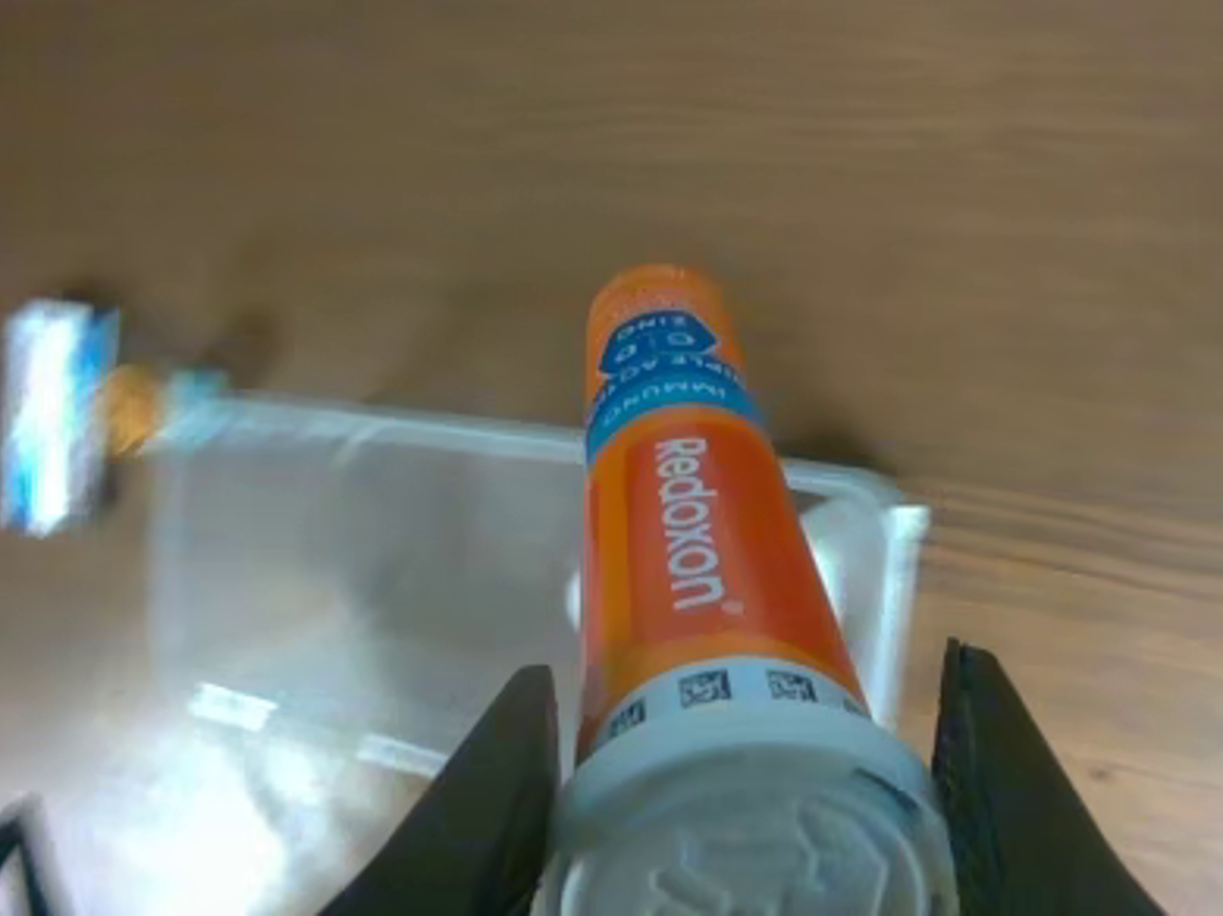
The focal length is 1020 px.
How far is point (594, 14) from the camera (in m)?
0.485
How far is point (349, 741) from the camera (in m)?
0.534
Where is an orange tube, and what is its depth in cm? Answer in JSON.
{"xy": [713, 635], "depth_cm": 8.8}
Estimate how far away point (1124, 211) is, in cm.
39.8
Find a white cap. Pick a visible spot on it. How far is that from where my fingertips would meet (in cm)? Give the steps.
Where the fingertips would meet: at (684, 721), depth ≈ 9.5 cm
White cap: at (754, 810), depth ≈ 7.5 cm
Ahead = object depth - fingertip depth = 7.5 - 9.5 = -2.0 cm
Right of the fingertips ≈ 0.5 cm
Down from the fingertips ≈ -0.1 cm
Straight-line distance = sqrt(ahead^2 + right^2 + down^2) = sqrt((-2.0)^2 + 0.5^2 + (-0.1)^2) = 2.1 cm
